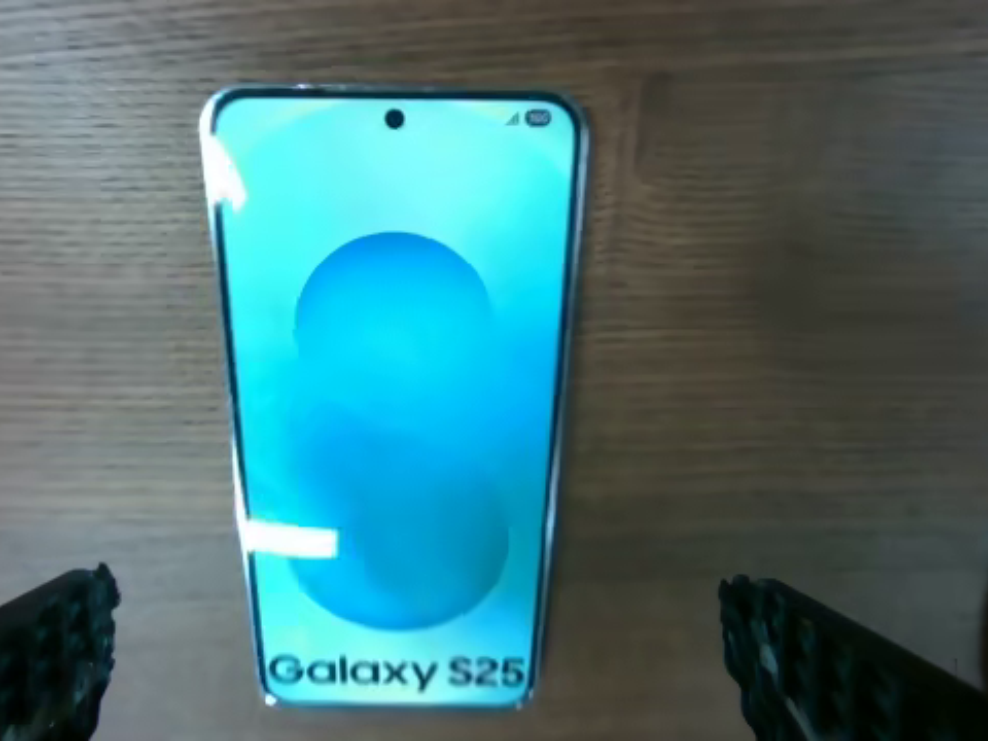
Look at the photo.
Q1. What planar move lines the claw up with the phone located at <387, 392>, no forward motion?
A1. left by 0.8cm, up by 0.8cm

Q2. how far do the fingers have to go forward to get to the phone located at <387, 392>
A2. 5.2cm

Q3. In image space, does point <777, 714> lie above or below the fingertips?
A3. below

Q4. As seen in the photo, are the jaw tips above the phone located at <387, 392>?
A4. no

